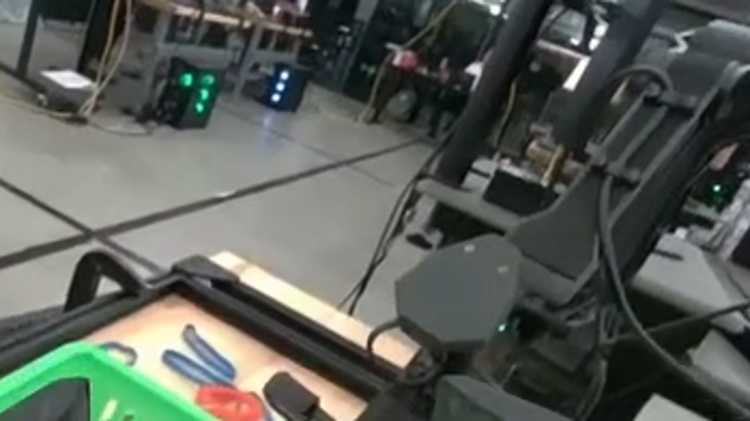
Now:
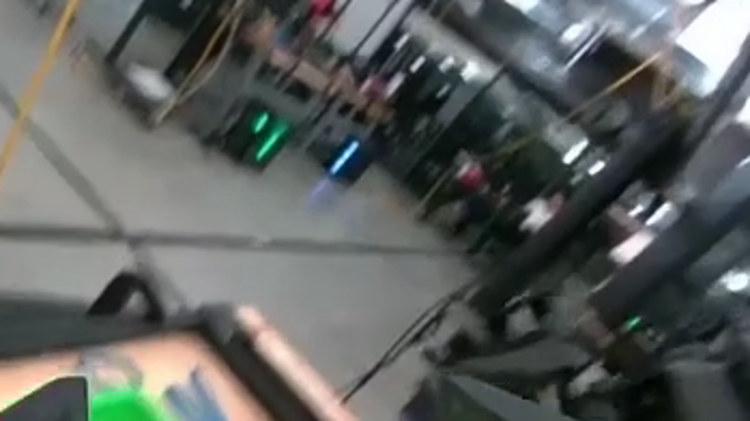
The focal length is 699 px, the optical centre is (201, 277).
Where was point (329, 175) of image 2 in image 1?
[271, 108]
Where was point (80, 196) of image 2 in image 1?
[42, 213]
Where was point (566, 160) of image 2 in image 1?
[491, 16]
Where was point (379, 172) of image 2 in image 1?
[318, 90]
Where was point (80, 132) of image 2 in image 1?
[16, 149]
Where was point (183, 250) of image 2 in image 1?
[152, 226]
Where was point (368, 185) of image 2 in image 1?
[312, 106]
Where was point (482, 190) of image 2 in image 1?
[422, 72]
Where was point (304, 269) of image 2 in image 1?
[276, 207]
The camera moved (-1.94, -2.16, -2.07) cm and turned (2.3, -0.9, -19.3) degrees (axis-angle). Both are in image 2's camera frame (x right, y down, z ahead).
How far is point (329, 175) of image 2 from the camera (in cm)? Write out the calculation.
In image 1: (271, 108)
Lens distortion: small
Corrected for the turn = (271, 108) rotated by (-2.3, 0.9, 19.3) degrees = (328, 171)
Shift in y = 171 − 175 = -4 px, too small to triangulate
Estimated depth ≈ 553.4 cm
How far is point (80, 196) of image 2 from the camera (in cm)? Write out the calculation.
In image 1: (42, 213)
Lens distortion: small
Corrected for the turn = (42, 213) rotated by (-2.3, 0.9, 19.3) degrees = (79, 194)
Shift in y = 194 − 196 = -2 px, too small to triangulate
Estimated depth ≈ 301.5 cm
